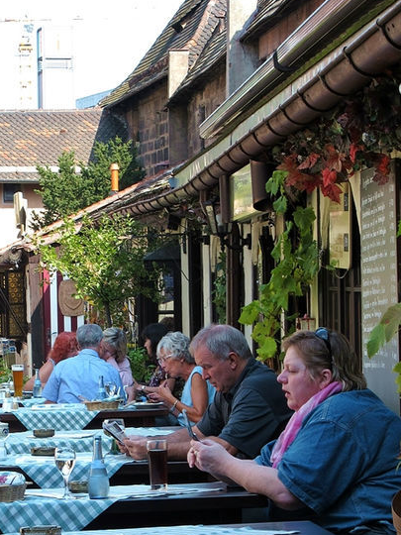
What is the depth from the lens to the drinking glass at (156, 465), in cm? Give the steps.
Edge pixels: (157, 439), (157, 490)
Physical size across the line of sight ~ 19.1 cm
Apparent size = 490 - 439 = 51 px
Focal length ~ 1390 px
Distance from the camera = focal length * physical size / apparent size = 1390 * 19.1 / 51 = 520.6 cm
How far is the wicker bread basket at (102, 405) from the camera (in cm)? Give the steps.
Edge pixels: (86, 407), (121, 403)
Physical size across the line of sight ~ 26.8 cm
Apparent size = sqrt((121 - 86)**2 + (407 - 403)**2) = 35 px
Distance from the camera = focal length * physical size / apparent size = 1390 * 26.8 / 35 = 1064.3 cm
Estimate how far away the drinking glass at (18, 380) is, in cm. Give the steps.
Edge pixels: (17, 364), (17, 397)
Physical size across the line of sight ~ 29.0 cm
Apparent size = 397 - 364 = 33 px
Distance from the camera = focal length * physical size / apparent size = 1390 * 29.0 / 33 = 1221.5 cm
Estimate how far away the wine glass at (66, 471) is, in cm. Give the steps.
Edge pixels: (72, 450), (64, 496)
Physical size across the line of sight ~ 18.4 cm
Apparent size = sqrt((72 - 64)**2 + (496 - 450)**2) = 47 px
Distance from the camera = focal length * physical size / apparent size = 1390 * 18.4 / 47 = 544.2 cm
